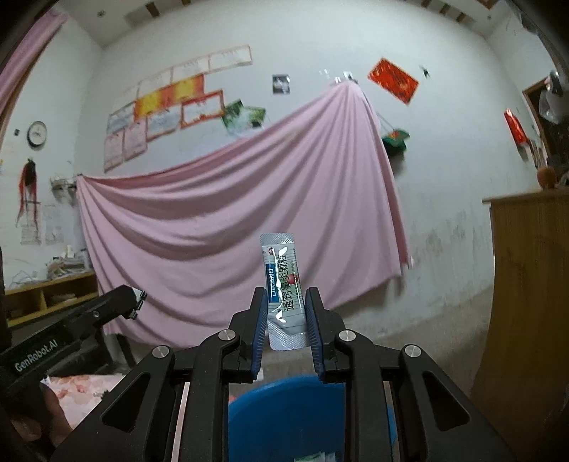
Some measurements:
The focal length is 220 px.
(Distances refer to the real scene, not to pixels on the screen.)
Distance from the spot at [230, 182] to the spot at [330, 209]? Answer: about 49.8cm
How far from the camera would you say the spot at [278, 168] is? Answer: about 103.1cm
Estimate how far from the lens the spot at [270, 307] is. Answer: about 11.6cm
If you measured straight from the spot at [278, 168] to the spot at [344, 358] with a ruler, what would you get? Answer: about 103.6cm
